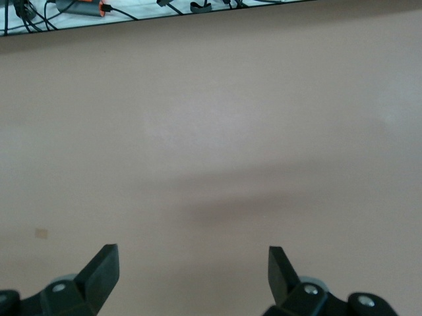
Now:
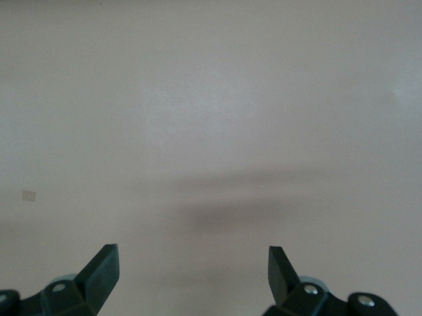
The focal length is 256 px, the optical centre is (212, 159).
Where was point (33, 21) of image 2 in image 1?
[43, 70]
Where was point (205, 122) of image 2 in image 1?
[207, 157]
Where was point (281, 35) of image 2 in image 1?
[276, 73]
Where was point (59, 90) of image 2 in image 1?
[68, 132]
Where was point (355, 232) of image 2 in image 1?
[356, 258]
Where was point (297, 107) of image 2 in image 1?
[295, 140]
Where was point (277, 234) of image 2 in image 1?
hidden
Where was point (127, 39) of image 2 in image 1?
[131, 82]
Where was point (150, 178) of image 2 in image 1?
[157, 212]
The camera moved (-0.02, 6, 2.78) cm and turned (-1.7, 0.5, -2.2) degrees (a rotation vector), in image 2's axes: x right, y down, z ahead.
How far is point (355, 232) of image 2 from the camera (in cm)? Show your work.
In image 1: (356, 258)
Lens distortion: small
With the camera's turn undone = (356, 258) rotated by (1.7, -0.5, 2.2) degrees = (348, 254)
Parallax in y = 254 − 232 = 22 px
Pixels from centre = 254 − 159 = 95 px
Depth = (focal length × move down − pixels from centre × move ahead) ÷ parallax = (256 × 6 − 95 × 2.78) ÷ 22 = (1536 − 264.1) ÷ 22 = 1271.9 ÷ 22 = 57.8 cm
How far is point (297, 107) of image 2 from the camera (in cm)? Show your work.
In image 1: (295, 140)
Lens distortion: small
With the camera's turn undone = (295, 140) rotated by (1.7, -0.5, 2.2) degrees = (294, 136)
Parallax in y = 136 − 107 = 29 px
Pixels from centre = 136 − 159 = -23 px
Depth = (focal length × move down − pixels from centre × move ahead) ÷ parallax = (256 × 6 − (-23) × 2.78) ÷ 29 = (1536 − (-63.94)) ÷ 29 = 1599.94 ÷ 29 = 55.2 cm
